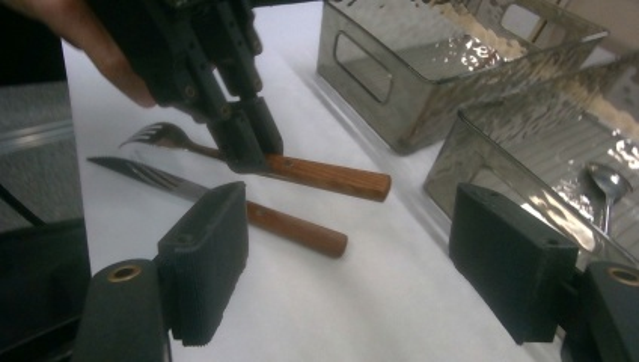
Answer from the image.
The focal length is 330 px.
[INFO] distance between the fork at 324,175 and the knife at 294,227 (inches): 2
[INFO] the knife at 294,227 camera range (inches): 9
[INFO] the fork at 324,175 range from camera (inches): 7
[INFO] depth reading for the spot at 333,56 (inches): 13
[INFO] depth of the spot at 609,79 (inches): 13
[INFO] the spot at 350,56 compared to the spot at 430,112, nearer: spot at 430,112
